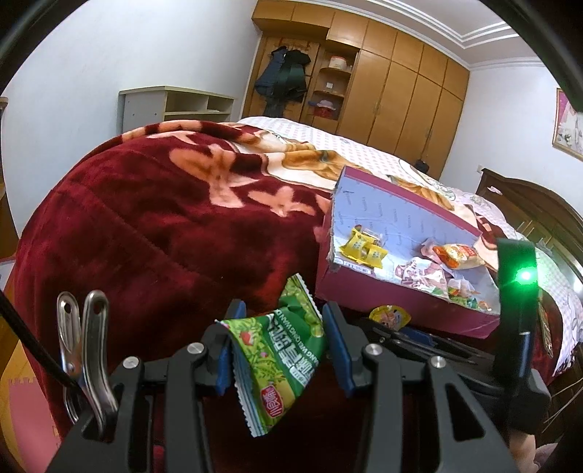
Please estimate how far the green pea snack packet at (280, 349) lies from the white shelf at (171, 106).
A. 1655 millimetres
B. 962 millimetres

A

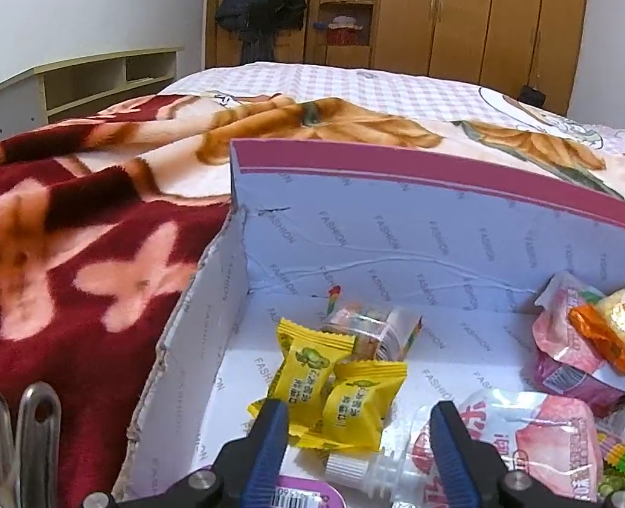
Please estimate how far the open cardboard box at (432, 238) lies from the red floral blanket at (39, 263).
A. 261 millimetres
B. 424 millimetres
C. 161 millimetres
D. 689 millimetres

A

